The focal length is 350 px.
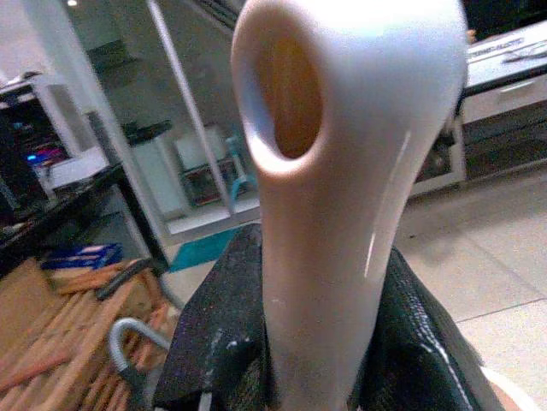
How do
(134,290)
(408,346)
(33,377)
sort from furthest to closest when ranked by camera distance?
(134,290) > (33,377) > (408,346)

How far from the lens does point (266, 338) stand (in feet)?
0.203

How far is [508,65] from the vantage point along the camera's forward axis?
100.6cm

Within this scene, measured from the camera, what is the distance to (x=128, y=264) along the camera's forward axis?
1.183m

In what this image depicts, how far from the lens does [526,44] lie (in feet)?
3.671

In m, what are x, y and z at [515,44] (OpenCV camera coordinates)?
(0.797, -0.530, 1.136)

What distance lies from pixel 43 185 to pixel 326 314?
1491 mm

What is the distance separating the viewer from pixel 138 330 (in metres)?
1.020

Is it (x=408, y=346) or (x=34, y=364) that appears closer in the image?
(x=408, y=346)

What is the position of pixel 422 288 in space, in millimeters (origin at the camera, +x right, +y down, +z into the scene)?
(31, 17, 73)

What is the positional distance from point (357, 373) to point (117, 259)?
59.45 inches

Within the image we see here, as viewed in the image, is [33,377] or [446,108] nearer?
[446,108]

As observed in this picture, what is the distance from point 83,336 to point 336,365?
3.358 ft

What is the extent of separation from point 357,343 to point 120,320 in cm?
105.6

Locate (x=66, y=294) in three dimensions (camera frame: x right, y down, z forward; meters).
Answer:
(-0.679, 0.288, 1.128)

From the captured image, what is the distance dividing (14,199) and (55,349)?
536 mm

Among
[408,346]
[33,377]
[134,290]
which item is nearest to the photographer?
[408,346]

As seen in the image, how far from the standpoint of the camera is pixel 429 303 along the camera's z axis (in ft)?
0.208

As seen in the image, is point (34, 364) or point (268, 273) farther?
point (34, 364)

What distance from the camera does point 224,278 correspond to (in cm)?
7.1

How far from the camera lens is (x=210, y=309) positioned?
0.064 m

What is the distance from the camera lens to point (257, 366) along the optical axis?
57mm
